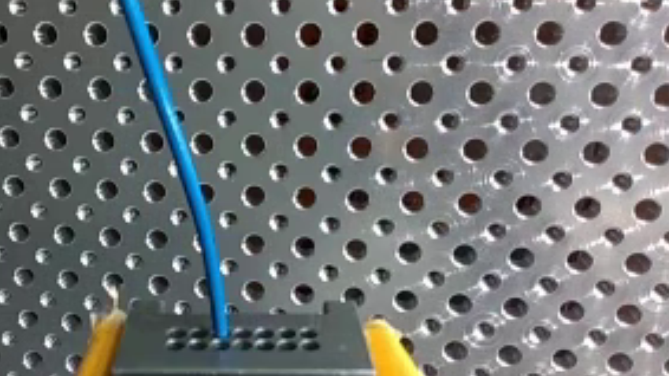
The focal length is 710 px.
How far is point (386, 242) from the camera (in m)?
0.274
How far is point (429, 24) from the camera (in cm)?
24.9
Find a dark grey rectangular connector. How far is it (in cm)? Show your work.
Position in the image: (289, 367)
Opposite edges: (117, 359), (369, 359)
Span in the image = 369 − 117 = 252 px
Actual span ≈ 3.9 cm
Distance = focal length × actual span / span in the image = 710 × 3.9 / 252 = 11.0 cm
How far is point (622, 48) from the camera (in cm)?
23.9
